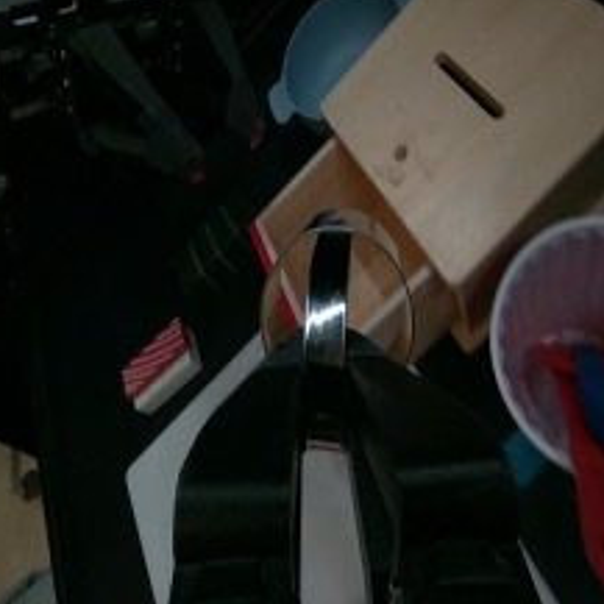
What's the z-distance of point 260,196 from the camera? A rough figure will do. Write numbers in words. Forty-eight centimetres
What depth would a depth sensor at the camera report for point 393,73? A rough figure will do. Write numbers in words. Thirty-one centimetres
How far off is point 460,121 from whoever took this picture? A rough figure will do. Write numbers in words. Twenty-eight centimetres
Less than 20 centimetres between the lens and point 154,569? No
